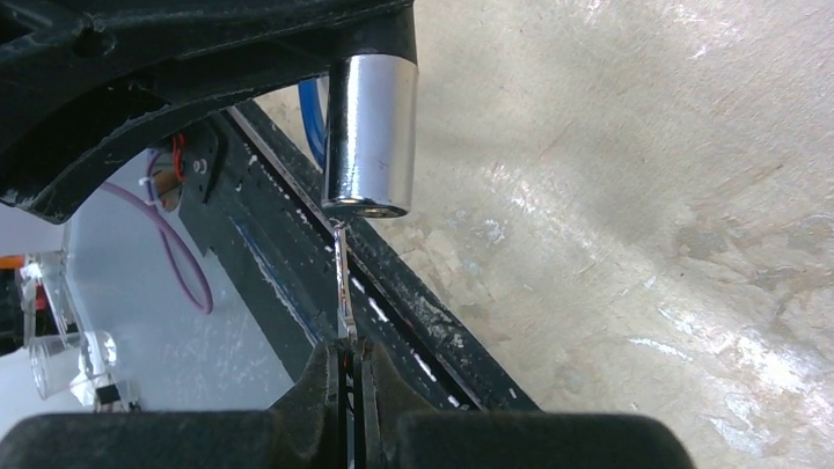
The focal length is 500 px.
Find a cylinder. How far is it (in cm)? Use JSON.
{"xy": [373, 78], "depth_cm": 13.1}
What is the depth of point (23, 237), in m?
0.98
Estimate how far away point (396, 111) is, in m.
0.13
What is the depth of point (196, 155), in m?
0.45
